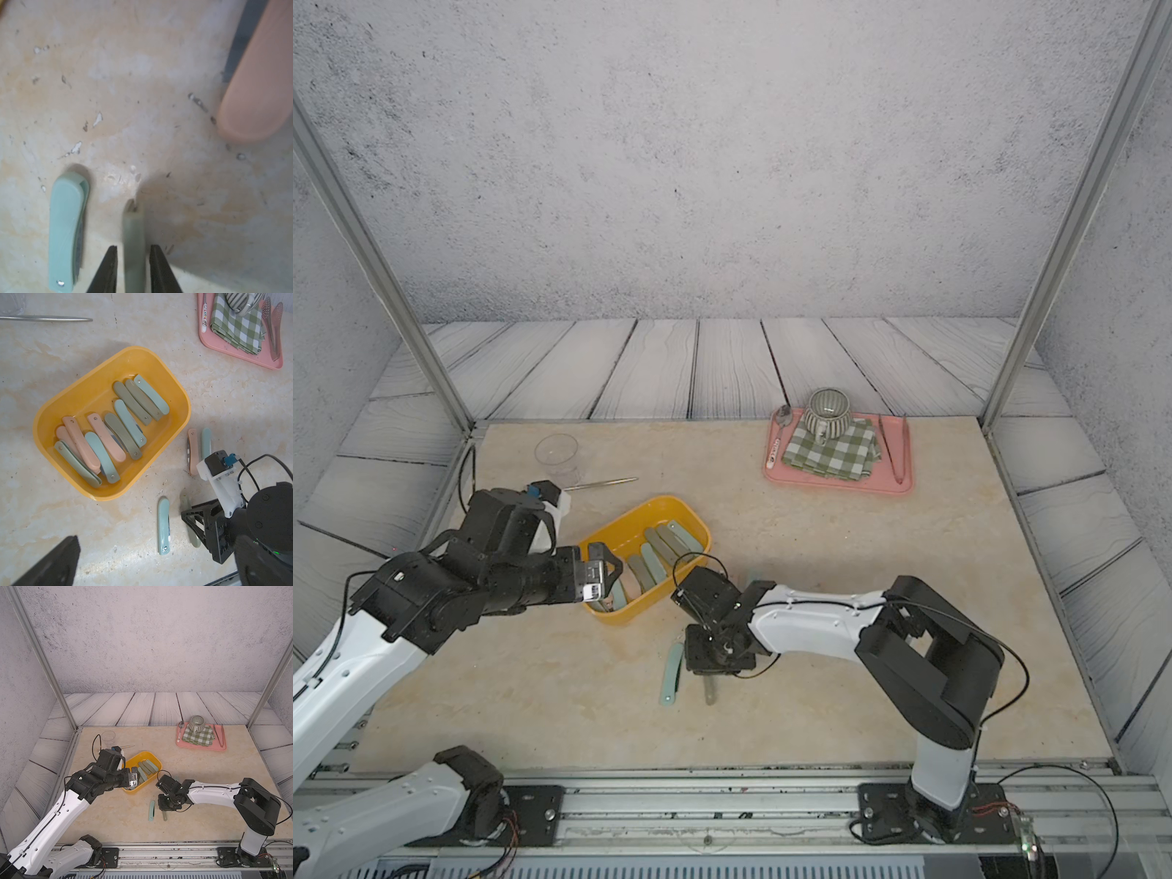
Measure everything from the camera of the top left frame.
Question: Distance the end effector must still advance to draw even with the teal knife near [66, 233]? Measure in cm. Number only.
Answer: 0.8

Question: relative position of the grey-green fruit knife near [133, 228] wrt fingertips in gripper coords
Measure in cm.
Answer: 0.1 to the left, 2.1 up, 0.5 back

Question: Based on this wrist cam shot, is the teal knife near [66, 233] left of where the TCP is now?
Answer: yep

